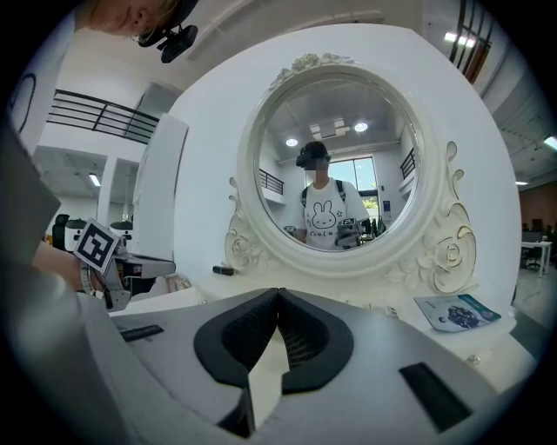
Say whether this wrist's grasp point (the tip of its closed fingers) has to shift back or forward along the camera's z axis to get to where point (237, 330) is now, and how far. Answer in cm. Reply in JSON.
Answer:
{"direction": "back", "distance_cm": 4.8}

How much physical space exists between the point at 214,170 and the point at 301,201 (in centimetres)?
43.0

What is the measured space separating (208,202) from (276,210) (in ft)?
1.178

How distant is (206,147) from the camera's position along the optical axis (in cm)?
59.9

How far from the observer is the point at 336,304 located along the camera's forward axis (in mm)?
79

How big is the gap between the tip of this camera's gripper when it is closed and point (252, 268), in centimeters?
27.6

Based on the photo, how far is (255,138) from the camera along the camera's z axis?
387 mm

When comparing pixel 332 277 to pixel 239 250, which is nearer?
pixel 332 277

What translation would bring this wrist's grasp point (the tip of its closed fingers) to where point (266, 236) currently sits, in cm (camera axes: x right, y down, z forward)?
(-2.0, -1.8, 21.8)

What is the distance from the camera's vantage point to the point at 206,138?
0.612 m

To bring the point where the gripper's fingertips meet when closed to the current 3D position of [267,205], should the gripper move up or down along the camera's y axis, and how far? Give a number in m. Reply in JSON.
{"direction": "up", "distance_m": 0.102}

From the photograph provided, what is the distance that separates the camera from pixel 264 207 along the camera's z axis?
0.363 m

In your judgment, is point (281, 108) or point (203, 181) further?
point (203, 181)

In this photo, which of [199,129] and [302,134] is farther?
[199,129]

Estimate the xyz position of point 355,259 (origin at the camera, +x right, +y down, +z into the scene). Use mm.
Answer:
(147, 69, 221)

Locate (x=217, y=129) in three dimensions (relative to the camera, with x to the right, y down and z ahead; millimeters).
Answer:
(-311, -481, 556)

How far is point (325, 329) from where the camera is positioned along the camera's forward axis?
0.177 ft

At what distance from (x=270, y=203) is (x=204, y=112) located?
0.950m

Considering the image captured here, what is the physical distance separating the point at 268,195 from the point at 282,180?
0.060m

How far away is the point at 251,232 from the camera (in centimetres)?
36.2

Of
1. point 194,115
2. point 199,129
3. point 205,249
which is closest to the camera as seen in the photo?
point 205,249

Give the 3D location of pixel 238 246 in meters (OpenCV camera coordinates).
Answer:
(-0.112, 0.068, 0.366)

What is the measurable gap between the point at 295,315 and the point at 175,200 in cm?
109.1

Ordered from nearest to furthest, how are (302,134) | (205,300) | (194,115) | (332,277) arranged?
(332,277) → (205,300) → (302,134) → (194,115)

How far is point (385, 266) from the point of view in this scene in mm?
193

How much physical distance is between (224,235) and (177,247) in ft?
1.934

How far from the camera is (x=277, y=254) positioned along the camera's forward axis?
1.013 feet
